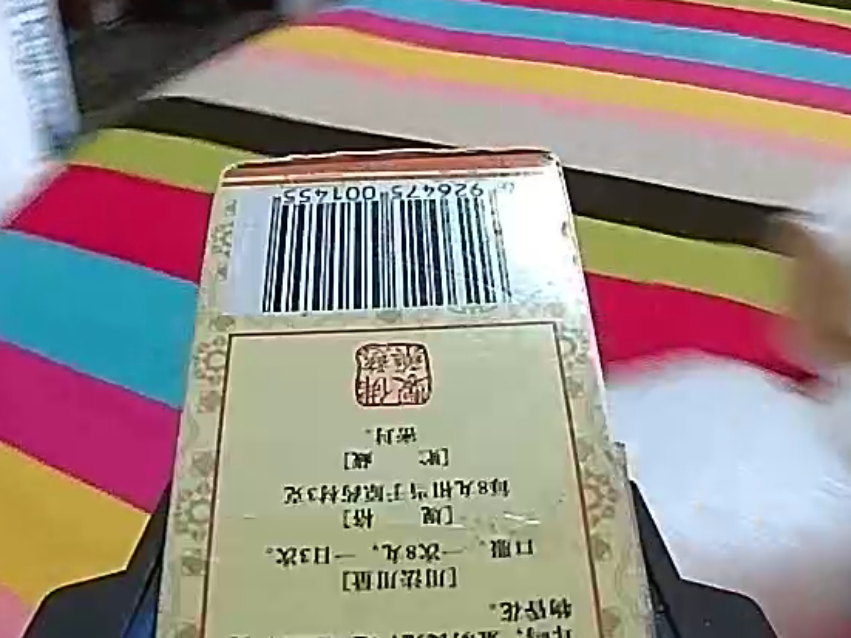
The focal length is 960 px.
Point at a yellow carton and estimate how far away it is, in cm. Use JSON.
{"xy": [394, 492], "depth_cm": 10.2}
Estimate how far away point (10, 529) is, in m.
0.26
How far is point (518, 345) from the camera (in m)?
0.11
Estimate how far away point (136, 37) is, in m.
3.24
